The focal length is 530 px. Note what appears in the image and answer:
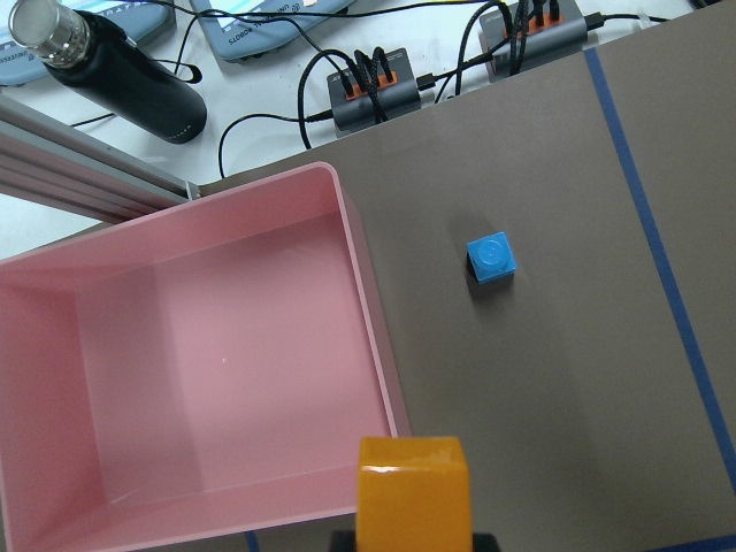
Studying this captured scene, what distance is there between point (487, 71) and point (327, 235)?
261 mm

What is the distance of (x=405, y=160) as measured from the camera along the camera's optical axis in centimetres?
47.5

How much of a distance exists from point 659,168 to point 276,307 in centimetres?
34.4

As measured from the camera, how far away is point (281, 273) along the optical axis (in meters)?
0.488

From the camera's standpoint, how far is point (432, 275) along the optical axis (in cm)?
45.9

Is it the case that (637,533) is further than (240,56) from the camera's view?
No

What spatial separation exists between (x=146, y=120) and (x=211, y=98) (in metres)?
0.097

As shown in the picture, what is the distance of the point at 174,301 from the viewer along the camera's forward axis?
1.670 feet

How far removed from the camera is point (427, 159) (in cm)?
47.0

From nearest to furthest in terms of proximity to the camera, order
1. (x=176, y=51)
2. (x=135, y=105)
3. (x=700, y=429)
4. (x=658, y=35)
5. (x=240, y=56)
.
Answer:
1. (x=700, y=429)
2. (x=658, y=35)
3. (x=135, y=105)
4. (x=240, y=56)
5. (x=176, y=51)

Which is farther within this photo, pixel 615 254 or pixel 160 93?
pixel 160 93

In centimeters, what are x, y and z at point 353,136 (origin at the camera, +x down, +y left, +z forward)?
(-12.7, 1.5, 48.7)

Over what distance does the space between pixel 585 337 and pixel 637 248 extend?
0.082m

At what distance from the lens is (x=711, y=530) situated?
0.394 m

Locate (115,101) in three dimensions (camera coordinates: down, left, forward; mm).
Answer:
(-171, 251, 525)

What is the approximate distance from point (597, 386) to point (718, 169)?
0.196 meters

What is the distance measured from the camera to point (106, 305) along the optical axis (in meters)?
0.525

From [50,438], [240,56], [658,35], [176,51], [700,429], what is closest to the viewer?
[700,429]

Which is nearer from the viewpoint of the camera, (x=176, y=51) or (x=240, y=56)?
(x=240, y=56)

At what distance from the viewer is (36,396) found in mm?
465

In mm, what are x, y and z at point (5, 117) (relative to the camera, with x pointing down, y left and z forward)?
(-90, 210, 305)

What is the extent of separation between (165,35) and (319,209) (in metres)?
0.381

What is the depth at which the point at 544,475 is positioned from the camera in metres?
0.424
